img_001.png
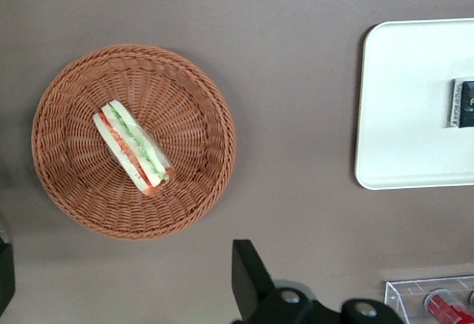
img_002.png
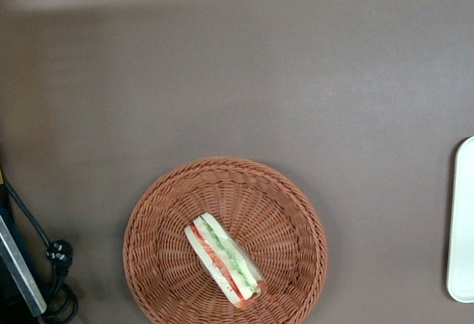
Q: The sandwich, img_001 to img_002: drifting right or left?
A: Right.
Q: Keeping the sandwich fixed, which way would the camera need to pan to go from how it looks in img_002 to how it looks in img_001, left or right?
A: Right.
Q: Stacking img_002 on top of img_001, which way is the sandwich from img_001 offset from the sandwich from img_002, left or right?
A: Left.
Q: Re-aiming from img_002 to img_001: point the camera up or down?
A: Down.
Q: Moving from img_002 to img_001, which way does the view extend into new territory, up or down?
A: Down.
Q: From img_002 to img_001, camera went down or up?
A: Down.
